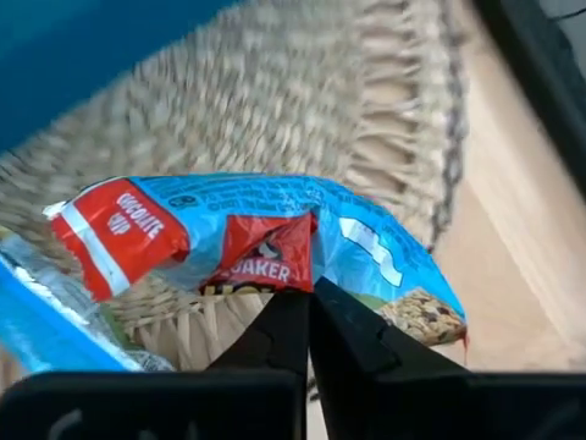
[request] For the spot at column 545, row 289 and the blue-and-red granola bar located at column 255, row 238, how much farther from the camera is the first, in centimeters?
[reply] 15.0
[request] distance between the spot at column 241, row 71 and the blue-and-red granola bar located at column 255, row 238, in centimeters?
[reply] 13.4
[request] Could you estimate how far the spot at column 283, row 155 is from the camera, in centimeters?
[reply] 20.0
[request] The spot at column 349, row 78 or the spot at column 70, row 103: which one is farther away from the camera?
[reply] spot at column 349, row 78
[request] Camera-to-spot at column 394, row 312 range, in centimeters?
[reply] 10.7
